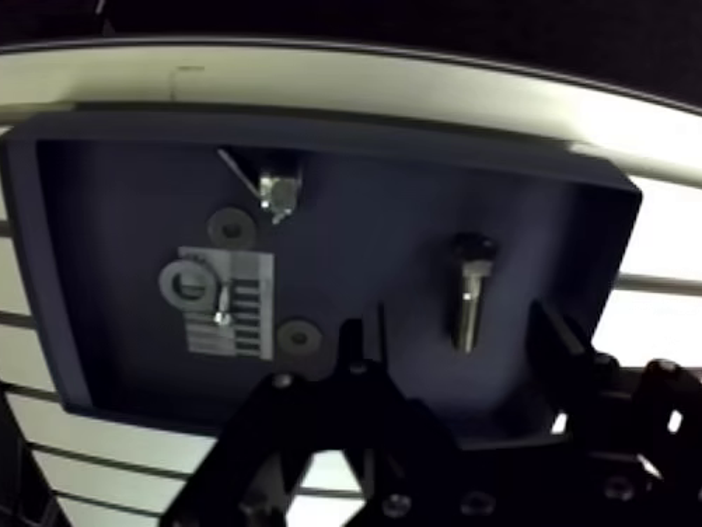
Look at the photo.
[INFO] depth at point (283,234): 0.188 meters
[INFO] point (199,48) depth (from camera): 0.161 meters
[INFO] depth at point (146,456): 0.266 meters
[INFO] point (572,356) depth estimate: 0.137 meters
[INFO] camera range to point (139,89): 0.168 meters
